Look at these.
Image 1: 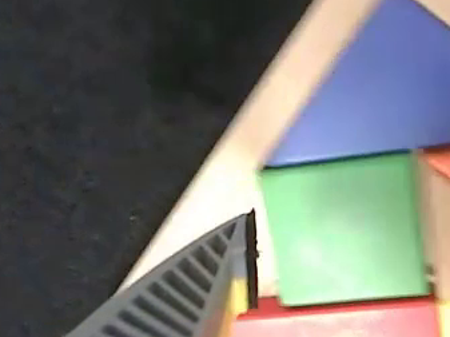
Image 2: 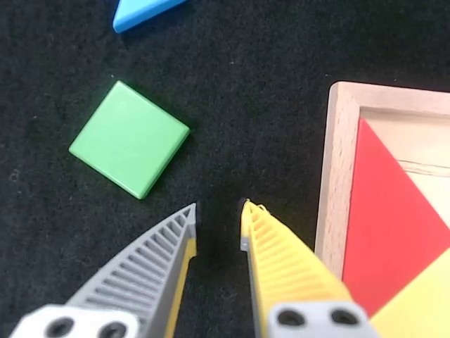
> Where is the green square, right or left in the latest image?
left
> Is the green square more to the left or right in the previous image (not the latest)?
right
